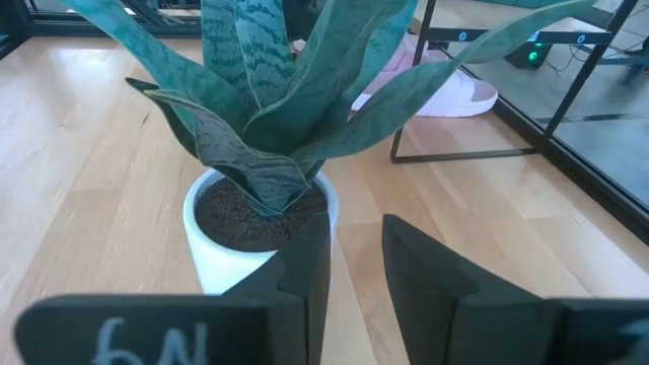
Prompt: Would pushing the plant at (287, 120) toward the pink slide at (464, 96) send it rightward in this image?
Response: yes

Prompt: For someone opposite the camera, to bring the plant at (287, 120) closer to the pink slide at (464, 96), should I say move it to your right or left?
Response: left

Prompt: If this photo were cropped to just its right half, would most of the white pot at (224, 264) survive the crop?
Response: no

